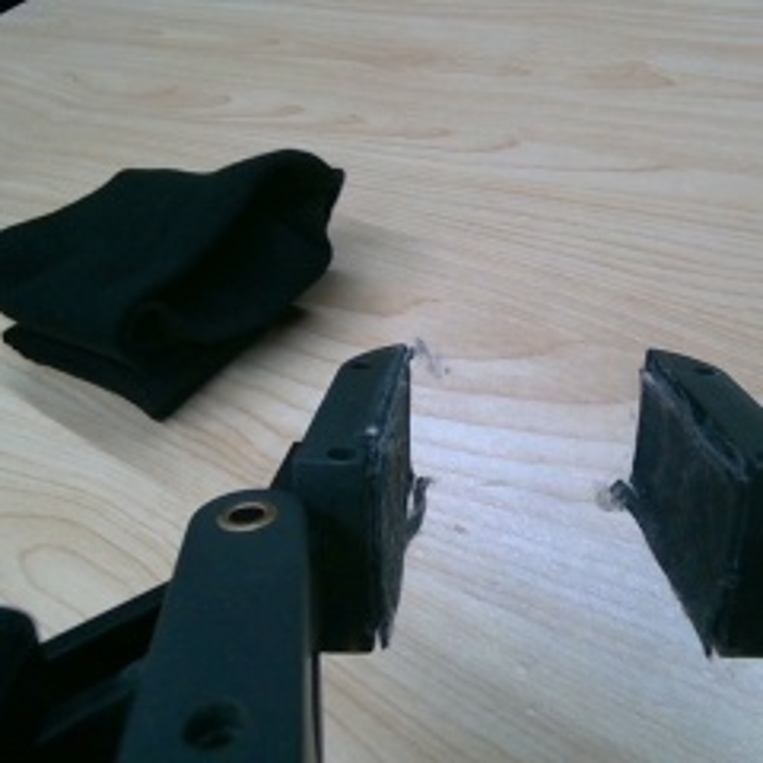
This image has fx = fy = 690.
Can you estimate how wide the black fabric seen at column 141, row 278 actually is? Round it. Answer in a sentence.
The true width of the black fabric seen at column 141, row 278 is 5 inches.
camera to the black fabric seen at column 141, row 278 distance pls
Round it. Answer in a sentence.
Along the camera's viewing axis, the black fabric seen at column 141, row 278 is 8 inches out.
